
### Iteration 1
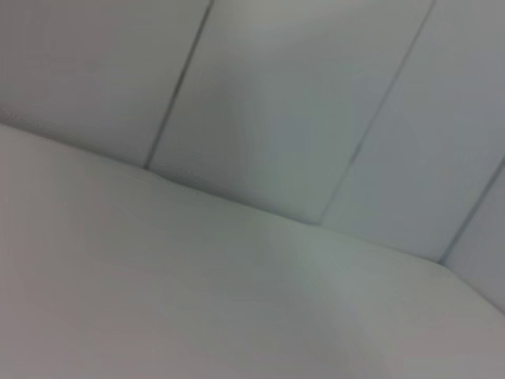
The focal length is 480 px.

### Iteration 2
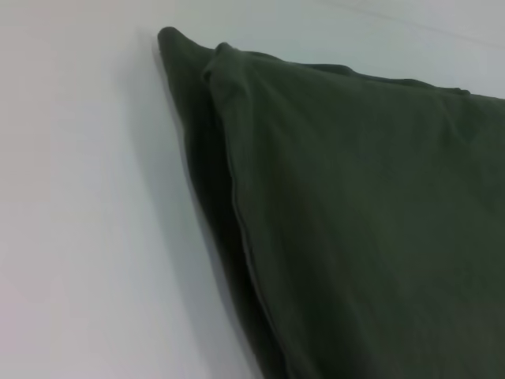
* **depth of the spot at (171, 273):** 8.0 inches

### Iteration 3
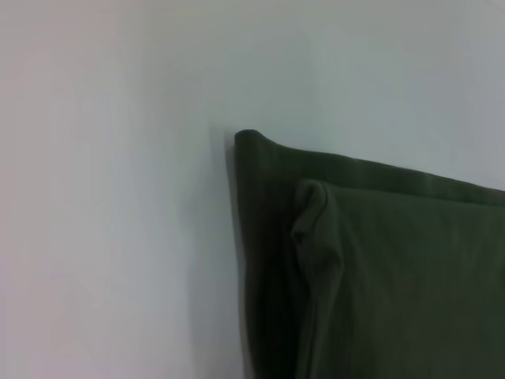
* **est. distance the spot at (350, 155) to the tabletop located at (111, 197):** 5.9 inches
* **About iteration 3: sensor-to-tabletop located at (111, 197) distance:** 7.6 inches
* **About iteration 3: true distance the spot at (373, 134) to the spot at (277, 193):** 4.0 inches

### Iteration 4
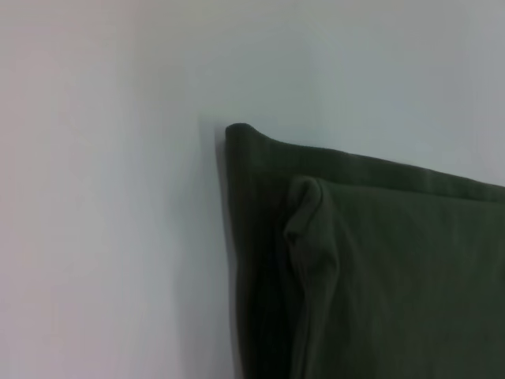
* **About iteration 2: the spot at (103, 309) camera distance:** 7.2 inches

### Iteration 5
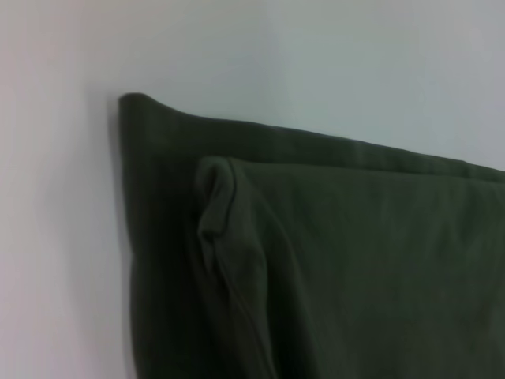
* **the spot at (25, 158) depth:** 6.5 inches
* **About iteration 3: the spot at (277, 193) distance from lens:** 9.3 inches
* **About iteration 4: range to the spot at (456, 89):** 14.5 inches
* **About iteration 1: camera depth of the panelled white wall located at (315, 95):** 34.7 inches
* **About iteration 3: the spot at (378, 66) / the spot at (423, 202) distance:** 4.1 inches
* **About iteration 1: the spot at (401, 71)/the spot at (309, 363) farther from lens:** the spot at (401, 71)
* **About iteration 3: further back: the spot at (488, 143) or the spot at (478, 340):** the spot at (488, 143)
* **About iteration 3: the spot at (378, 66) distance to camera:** 13.1 inches
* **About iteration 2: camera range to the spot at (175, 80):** 10.3 inches
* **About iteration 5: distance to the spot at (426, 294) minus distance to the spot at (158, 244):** 3.6 inches
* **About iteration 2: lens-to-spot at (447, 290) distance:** 10.3 inches
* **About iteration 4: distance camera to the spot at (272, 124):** 9.7 inches
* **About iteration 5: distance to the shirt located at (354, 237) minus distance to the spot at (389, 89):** -3.2 inches
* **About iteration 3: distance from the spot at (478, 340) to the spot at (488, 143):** 6.7 inches
